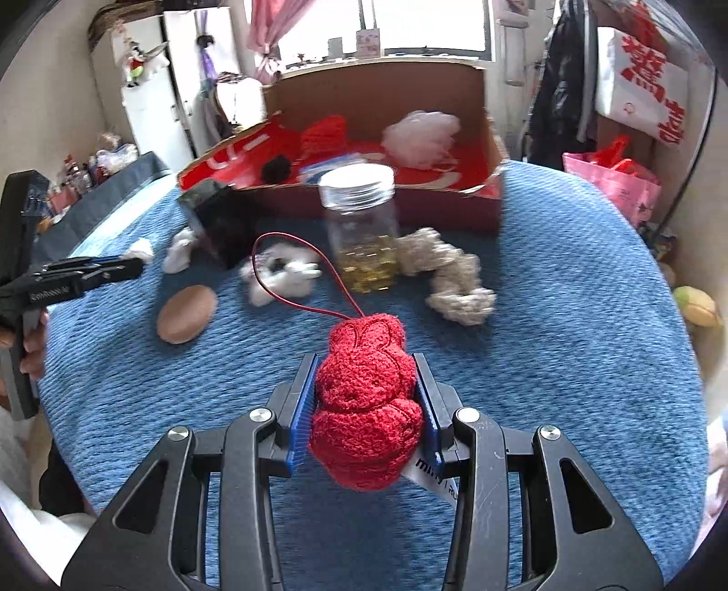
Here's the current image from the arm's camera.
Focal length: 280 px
Depth to the spot at pixel <371, 488>, please.
1. 7.8 centimetres
2. 5.2 centimetres
3. 3.4 centimetres
4. 11.7 centimetres

1

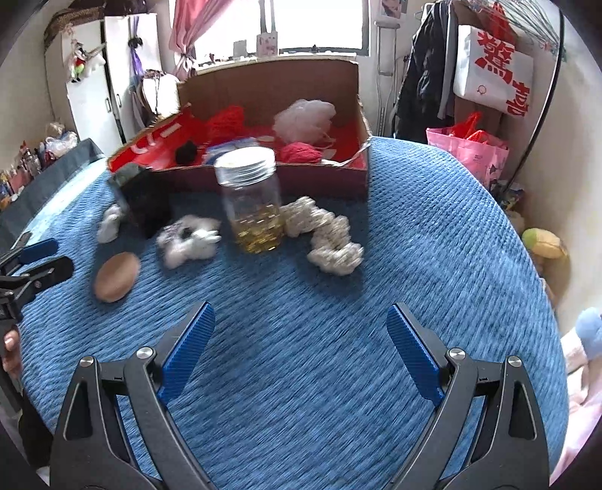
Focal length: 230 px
Depth to the spot at pixel <128, 336>, please.
1. 25.2 centimetres
2. 13.1 centimetres
3. 6.8 centimetres

2

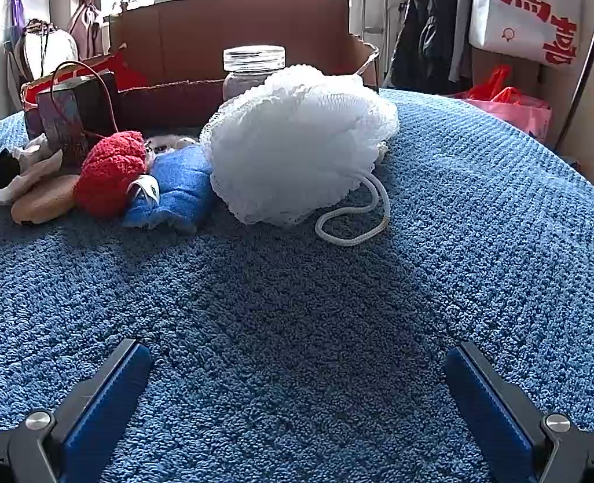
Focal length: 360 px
Depth to the spot at pixel <337, 340>, please.
1. 7.2 centimetres
2. 11.4 centimetres

2

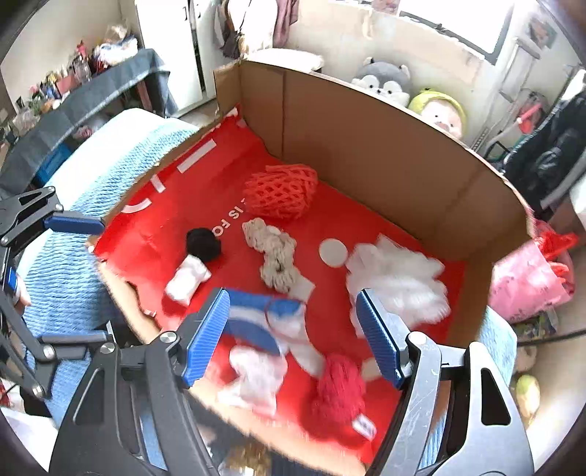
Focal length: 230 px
Depth to the spot at pixel <298, 335>, please.
1. 19.8 centimetres
2. 41.9 centimetres

1

